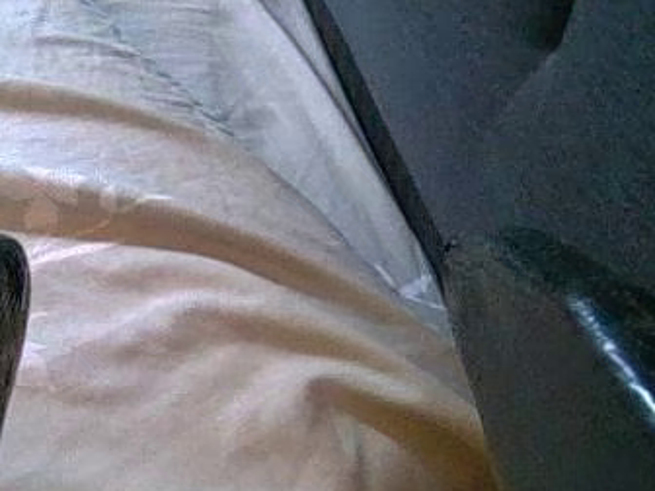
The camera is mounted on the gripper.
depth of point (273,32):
679 mm.
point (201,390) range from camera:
257 mm.
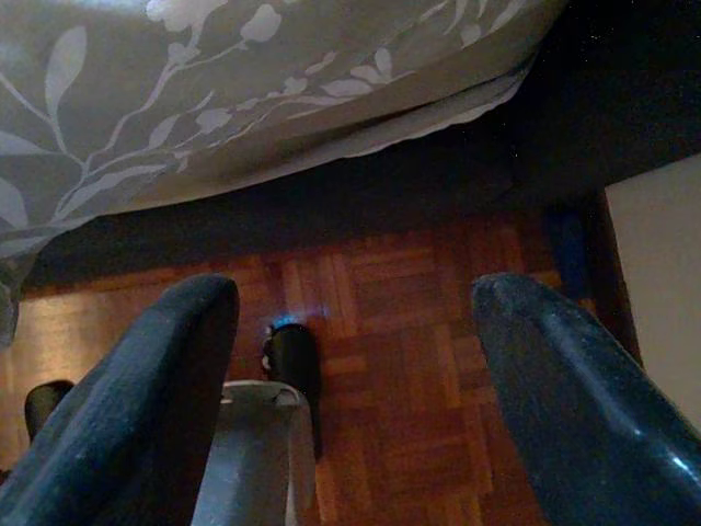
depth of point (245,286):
683 mm.
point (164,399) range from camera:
60 mm.
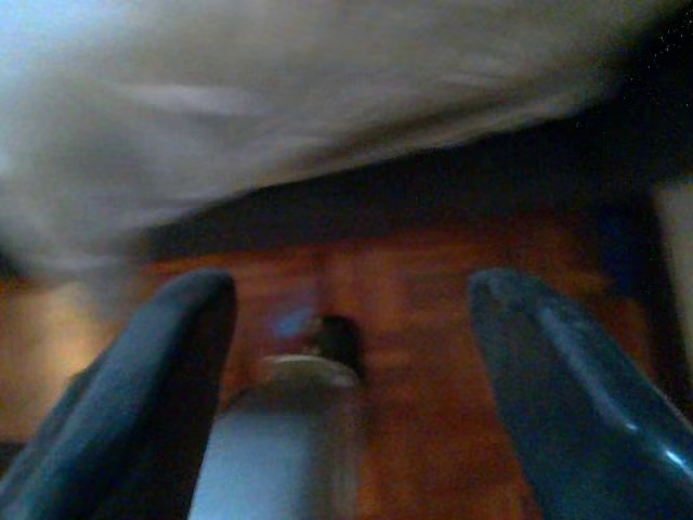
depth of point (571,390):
63 mm.
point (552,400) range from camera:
68 mm.
